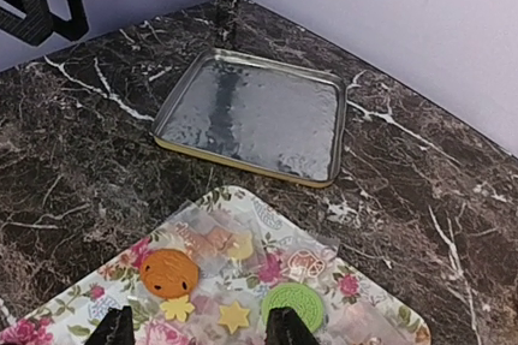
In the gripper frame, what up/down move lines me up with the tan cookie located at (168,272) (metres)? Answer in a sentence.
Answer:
The up/down offset of the tan cookie located at (168,272) from the tool axis, in the gripper's frame, is 0.133 m down.
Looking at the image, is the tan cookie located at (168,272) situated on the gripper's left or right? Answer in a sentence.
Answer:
The lateral correction needed for the tan cookie located at (168,272) is to the left.
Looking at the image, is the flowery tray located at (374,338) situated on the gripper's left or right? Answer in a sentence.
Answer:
The lateral correction needed for the flowery tray located at (374,338) is to the right.
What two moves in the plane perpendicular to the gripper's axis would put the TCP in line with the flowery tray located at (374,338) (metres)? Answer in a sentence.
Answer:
To line the gripper up with the flowery tray located at (374,338) in its own frame, it should move 0.120 m right and 0.153 m down.
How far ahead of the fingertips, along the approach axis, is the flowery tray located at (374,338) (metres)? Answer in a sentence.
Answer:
The approach-axis offset between the TCP and the flowery tray located at (374,338) is 0.088 m.
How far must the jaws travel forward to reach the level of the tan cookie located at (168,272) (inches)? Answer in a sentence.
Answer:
In the pointing direction, the distance still to close between the jaws and the tan cookie located at (168,272) is 5.6 in.
